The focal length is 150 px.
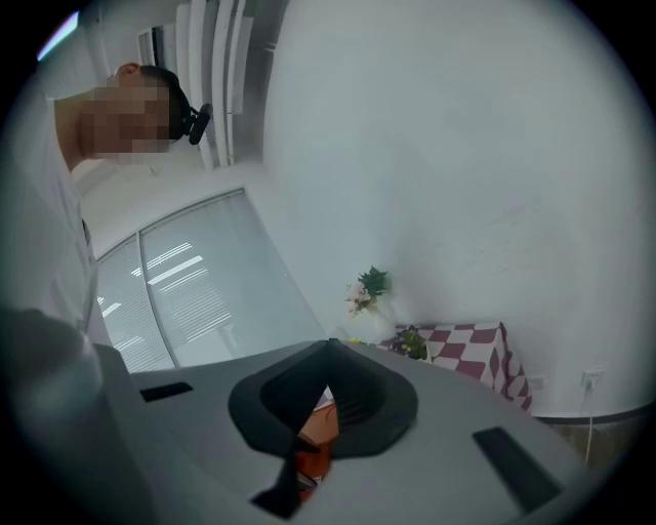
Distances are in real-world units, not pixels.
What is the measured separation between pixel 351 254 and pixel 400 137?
2.026ft

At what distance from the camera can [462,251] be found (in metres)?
0.40

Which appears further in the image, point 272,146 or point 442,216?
point 272,146

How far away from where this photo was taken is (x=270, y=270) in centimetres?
116.3

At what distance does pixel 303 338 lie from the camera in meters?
1.08

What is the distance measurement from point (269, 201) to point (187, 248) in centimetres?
81.1

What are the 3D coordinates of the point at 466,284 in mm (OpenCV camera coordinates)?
(459, 76, 416)

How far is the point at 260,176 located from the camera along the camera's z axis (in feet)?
4.58

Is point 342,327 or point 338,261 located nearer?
point 338,261

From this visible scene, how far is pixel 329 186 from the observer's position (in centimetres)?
78.5

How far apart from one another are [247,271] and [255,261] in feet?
0.31

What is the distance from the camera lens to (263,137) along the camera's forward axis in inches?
46.25

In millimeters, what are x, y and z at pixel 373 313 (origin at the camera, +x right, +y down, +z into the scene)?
(216, 252, 723)

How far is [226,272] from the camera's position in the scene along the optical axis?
103.4cm

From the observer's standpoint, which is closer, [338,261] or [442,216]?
[442,216]

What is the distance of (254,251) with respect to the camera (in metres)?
1.17

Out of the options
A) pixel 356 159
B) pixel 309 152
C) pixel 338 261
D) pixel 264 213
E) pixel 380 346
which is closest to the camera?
pixel 356 159

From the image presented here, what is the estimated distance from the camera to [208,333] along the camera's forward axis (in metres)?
0.85

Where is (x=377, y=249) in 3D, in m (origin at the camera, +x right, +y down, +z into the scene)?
(0.226, -0.057, 0.708)

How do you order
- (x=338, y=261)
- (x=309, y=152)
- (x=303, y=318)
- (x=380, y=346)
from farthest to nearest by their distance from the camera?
(x=303, y=318)
(x=338, y=261)
(x=309, y=152)
(x=380, y=346)

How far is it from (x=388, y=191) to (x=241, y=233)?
1.15 meters

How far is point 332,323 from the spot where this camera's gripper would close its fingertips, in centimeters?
112.9

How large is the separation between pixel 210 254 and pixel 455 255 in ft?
4.78

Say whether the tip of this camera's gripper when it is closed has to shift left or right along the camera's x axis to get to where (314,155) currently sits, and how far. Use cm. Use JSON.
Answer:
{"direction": "left", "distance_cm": 7.8}

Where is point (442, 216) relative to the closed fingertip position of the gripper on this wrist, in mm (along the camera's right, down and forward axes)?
(361, -194, 308)

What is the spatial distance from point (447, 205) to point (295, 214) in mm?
1104

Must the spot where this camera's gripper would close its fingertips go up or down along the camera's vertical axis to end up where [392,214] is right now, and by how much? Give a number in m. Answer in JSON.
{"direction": "up", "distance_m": 0.236}
